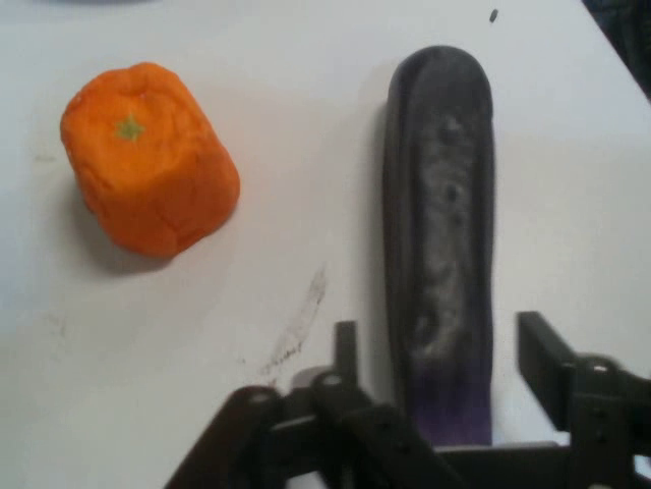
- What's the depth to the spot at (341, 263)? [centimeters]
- About 24.3 cm.
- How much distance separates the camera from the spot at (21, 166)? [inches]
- About 10.1 in.
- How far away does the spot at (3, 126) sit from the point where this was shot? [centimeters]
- About 26.2 cm.
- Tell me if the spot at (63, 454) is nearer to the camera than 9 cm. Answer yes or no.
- No.
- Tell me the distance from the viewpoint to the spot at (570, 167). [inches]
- About 10.4 in.
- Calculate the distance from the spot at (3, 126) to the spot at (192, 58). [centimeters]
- About 8.5 cm.
